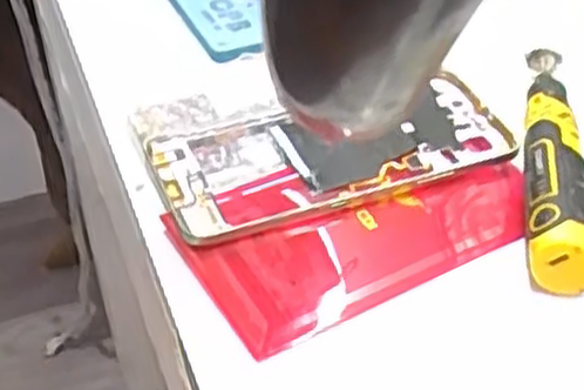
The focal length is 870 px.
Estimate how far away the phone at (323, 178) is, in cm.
41.3
